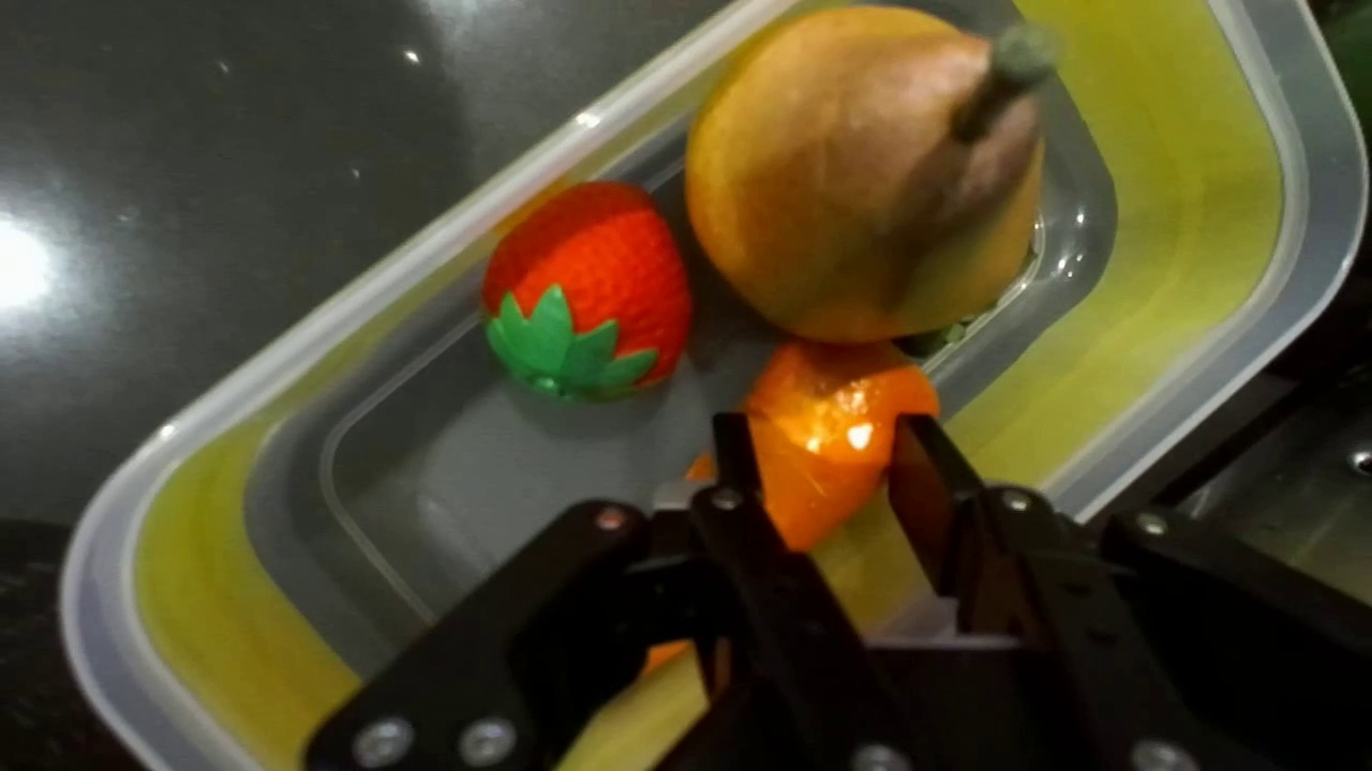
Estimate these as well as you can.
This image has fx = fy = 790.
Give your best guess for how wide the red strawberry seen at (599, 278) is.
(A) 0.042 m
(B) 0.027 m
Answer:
A
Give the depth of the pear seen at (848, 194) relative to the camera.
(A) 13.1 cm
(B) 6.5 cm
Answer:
A
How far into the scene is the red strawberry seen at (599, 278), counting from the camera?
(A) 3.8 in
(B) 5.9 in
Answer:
B
